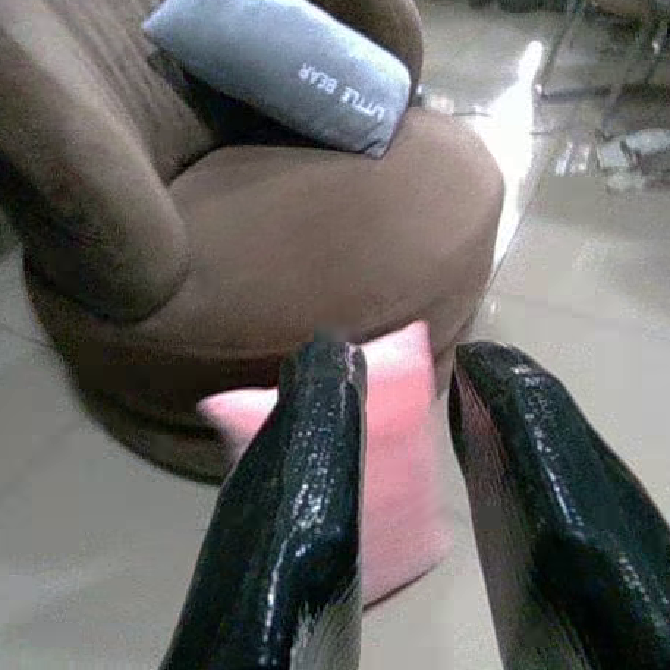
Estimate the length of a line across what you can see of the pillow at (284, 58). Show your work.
True size: about 18.1 cm
Edge pixels: (252, 105), (319, 8)
Size in pixels = sqrt((319 - 252)^2 + (105 - 8)^2) = 118 px
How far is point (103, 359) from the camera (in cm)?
78.8
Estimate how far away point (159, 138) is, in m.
0.871
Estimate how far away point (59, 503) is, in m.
0.886
